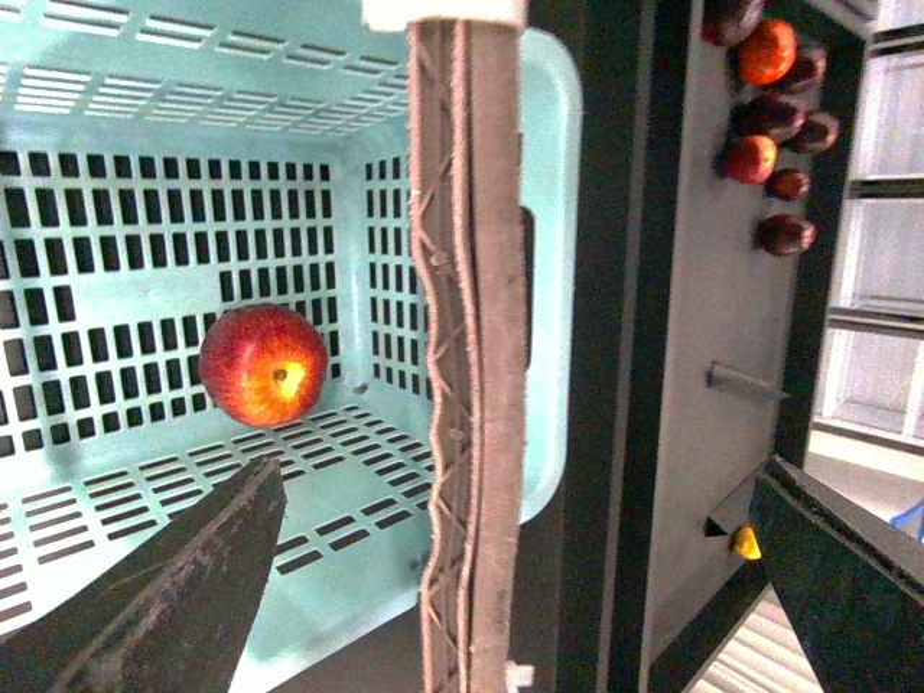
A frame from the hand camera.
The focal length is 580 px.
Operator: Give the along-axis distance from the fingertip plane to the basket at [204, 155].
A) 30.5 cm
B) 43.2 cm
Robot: A
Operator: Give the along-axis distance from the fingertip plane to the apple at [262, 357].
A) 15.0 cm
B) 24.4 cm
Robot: B
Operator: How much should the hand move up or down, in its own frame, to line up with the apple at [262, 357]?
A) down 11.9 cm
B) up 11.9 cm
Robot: A
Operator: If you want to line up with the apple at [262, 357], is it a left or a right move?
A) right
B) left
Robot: B
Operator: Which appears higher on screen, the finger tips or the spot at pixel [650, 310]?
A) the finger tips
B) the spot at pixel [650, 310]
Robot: B
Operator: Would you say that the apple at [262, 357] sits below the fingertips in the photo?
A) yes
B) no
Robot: B
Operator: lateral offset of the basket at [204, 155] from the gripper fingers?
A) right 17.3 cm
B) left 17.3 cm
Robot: B
